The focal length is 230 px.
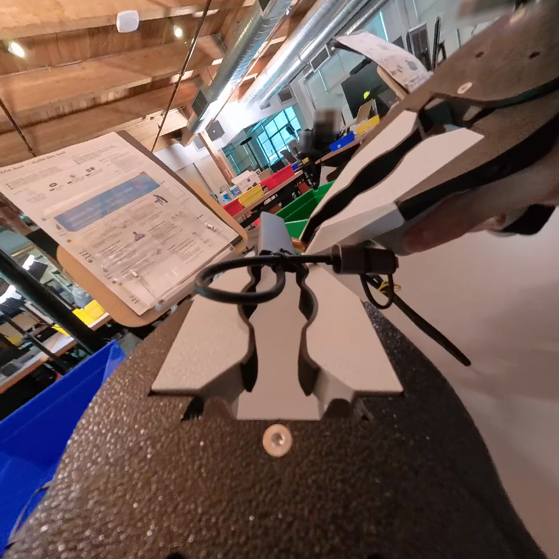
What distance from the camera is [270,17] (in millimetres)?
3225

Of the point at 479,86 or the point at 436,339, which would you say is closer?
the point at 479,86

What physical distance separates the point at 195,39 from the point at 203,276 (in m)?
4.796

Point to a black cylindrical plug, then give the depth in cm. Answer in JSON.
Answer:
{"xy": [363, 260], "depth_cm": 12.6}

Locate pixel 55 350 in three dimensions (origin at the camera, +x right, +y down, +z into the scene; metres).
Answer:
(-1.304, 0.414, 1.365)

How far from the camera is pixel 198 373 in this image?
0.067m

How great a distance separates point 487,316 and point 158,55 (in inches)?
224.69

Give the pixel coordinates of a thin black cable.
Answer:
(239, 282)

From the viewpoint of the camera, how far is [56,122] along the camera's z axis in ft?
13.310

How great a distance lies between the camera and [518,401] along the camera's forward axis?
0.158m

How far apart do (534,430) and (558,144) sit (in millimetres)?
160

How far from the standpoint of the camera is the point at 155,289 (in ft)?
1.550

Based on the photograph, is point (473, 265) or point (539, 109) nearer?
point (539, 109)

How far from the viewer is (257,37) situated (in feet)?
11.653

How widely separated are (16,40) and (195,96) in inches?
111.71

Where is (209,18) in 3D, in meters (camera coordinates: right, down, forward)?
(-1.165, -4.336, 3.901)

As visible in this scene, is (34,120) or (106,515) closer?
(106,515)

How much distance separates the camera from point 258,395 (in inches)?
11.00

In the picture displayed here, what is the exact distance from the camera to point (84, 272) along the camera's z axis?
1.475 ft
